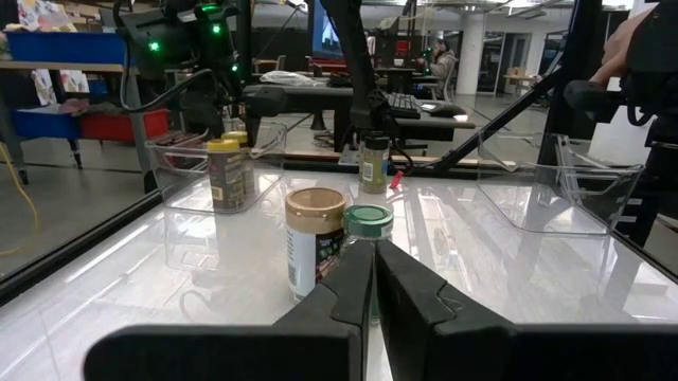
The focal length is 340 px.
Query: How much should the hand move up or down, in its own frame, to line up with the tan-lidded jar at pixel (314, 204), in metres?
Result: You'd move 0.063 metres down.
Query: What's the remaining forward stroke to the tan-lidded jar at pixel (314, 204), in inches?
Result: It's 7.9 inches.
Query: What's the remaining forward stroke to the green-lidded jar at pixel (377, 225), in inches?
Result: It's 5.4 inches.
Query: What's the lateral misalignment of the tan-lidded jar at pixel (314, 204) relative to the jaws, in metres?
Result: Should be 0.037 metres left.
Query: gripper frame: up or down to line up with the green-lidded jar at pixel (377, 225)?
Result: It's down in the gripper's frame.
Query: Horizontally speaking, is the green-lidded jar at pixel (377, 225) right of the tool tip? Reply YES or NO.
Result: YES
